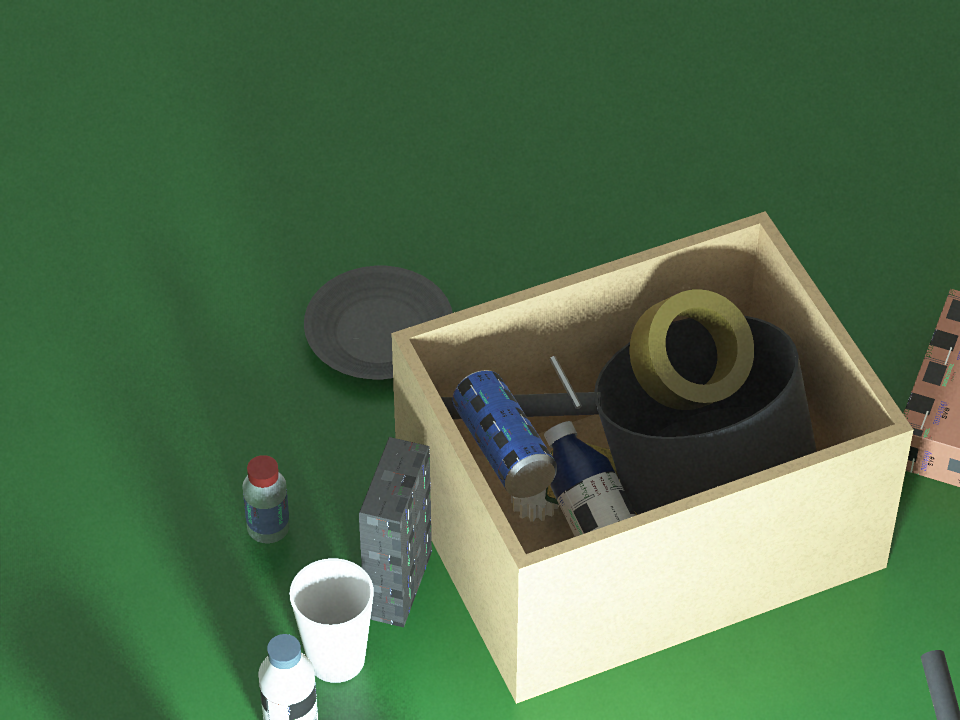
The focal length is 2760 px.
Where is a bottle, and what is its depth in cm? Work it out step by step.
Pixel: (287, 682)
Edge pixels: (259, 680), (314, 675)
Apparent size = sqrt((314 - 259)**2 + (680 - 675)**2) = 55 px
Actual size ~ 5.0 cm
Distance from the camera = focal length * actual size / apparent size = 2760 * 5.0 / 55 = 250.9 cm
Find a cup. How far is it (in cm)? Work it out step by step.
Pixel: (333, 616)
Edge pixels: (322, 560), (354, 675)
Apparent size = sqrt((354 - 322)**2 + (675 - 560)**2) = 119 px
Actual size ~ 11.9 cm
Distance from the camera = focal length * actual size / apparent size = 2760 * 11.9 / 119 = 276.0 cm
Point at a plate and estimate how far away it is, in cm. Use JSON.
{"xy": [369, 317], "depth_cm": 292.5}
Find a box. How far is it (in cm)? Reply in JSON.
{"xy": [397, 529], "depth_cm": 255.4}
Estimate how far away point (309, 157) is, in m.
3.081
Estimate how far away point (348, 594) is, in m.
2.620
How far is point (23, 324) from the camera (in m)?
2.924
